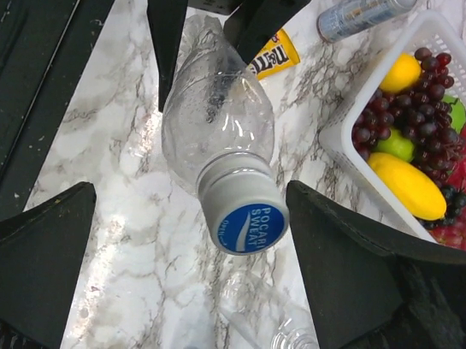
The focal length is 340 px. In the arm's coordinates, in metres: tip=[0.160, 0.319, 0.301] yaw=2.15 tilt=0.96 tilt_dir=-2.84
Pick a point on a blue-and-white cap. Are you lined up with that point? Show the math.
Blue-and-white cap: pixel (245, 216)
Spot straight below the gripper: (188, 189)
Offset right in the picture ≈ 0.008 m
Offset up in the picture ≈ -0.005 m
Picture right, in the arm's axes = (cos(yaw), sin(yaw)) = (cos(2.15), sin(2.15)) = (-0.547, 0.837)
Picture up, in the arm's axes = (-sin(yaw), cos(yaw)) = (-0.837, -0.547)
Move = offset right · picture right + offset up · picture up = 0.008 · (-0.547, 0.837) + (-0.005) · (-0.837, -0.547) = (0.000, 0.009) m
Goal = tip + move = (0.160, 0.319) + (0.000, 0.009) = (0.160, 0.328) m
Distance to move = √(0.000² + 0.009²) = 0.009 m
Lined up (within 0.02 m)? 0.009 < 0.02, so yes
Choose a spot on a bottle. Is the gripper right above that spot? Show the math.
Bottle: pixel (213, 122)
Spot straight below the gripper: (188, 189)
Offset right in the picture ≈ 0.013 m
Offset up in the picture ≈ 0.031 m
Picture right, in the arm's axes = (cos(yaw), sin(yaw)) = (cos(2.15), sin(2.15)) = (-0.547, 0.837)
Picture up, in the arm's axes = (-sin(yaw), cos(yaw)) = (-0.837, -0.547)
Move = offset right · picture right + offset up · picture up = 0.013 · (-0.547, 0.837) + 0.031 · (-0.837, -0.547) = (-0.033, -0.006) m
Goal = tip + move = (0.160, 0.319) + (-0.033, -0.006) = (0.127, 0.313) m
Distance to move = √((-0.033)² + (-0.006)²) = 0.034 m
Lined up (within 0.02 m)? 0.034 ≥ 0.02, so no
